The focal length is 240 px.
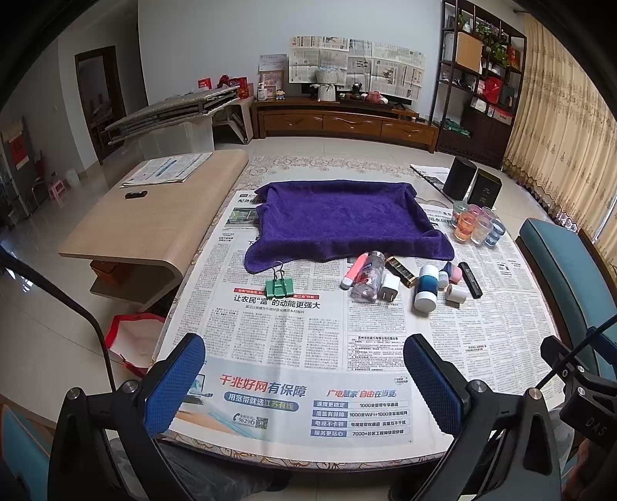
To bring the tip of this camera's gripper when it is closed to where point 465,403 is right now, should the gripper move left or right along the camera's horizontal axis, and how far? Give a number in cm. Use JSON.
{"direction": "right", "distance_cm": 5.3}

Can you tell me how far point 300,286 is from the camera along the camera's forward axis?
1.219 ft

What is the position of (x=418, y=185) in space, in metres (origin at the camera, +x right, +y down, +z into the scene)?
(0.335, -0.246, 0.614)

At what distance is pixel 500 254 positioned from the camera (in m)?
0.427

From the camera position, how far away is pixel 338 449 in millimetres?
214

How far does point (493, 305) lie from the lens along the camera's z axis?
335 mm

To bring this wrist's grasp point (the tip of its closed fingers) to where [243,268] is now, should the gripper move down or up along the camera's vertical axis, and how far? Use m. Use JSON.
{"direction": "up", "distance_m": 0.034}

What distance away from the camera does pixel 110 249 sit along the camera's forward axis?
1.207ft

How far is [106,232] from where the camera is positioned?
0.403m

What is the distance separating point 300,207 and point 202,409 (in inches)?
16.69

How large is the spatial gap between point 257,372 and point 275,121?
2.240 m

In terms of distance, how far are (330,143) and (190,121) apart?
1245mm

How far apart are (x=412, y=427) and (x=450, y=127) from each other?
2673mm

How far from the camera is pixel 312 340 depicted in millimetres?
311

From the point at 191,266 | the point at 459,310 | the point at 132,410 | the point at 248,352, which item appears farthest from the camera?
the point at 191,266

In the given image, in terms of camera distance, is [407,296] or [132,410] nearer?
[132,410]

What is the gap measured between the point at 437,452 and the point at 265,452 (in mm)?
215

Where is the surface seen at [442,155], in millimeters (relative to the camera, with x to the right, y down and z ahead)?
(1449, -1193, 1984)

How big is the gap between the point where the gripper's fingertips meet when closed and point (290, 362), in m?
0.182

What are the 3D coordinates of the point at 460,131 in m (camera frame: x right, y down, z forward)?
(1.656, -1.451, 1.805)

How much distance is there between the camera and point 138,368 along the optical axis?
435 mm

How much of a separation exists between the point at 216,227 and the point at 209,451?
41.4 centimetres

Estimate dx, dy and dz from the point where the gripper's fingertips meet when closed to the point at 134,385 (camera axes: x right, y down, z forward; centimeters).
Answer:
(-6.0, 0.7, -7.0)

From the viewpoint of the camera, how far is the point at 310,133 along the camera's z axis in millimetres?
2012

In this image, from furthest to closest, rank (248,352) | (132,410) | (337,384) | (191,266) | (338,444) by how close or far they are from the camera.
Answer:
(191,266)
(248,352)
(337,384)
(338,444)
(132,410)

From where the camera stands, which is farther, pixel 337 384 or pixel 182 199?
pixel 182 199

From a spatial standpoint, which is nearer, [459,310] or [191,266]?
[459,310]
